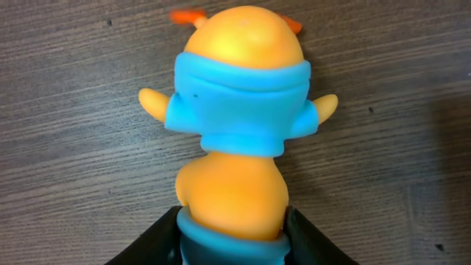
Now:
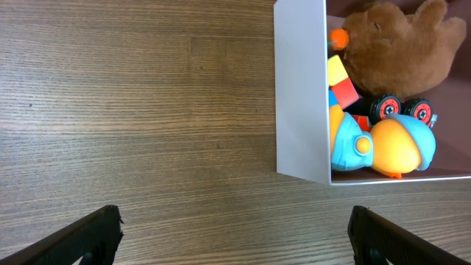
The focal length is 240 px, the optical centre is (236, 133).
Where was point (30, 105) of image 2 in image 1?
out of view
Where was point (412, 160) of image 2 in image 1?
out of view
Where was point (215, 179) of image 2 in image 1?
out of view
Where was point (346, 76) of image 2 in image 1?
out of view
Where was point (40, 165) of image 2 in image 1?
out of view
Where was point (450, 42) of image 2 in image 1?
out of view
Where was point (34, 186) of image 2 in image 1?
out of view
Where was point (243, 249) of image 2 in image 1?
out of view
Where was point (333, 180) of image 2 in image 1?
out of view
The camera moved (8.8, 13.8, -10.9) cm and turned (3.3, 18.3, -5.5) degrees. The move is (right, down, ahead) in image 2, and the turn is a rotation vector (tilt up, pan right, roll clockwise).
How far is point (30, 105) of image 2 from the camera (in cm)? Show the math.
In image 1: out of view, so can't triangulate
Depth by eye: about 20.7 cm
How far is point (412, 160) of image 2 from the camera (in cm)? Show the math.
In image 1: out of view, so can't triangulate
Depth by eye: about 18.7 cm
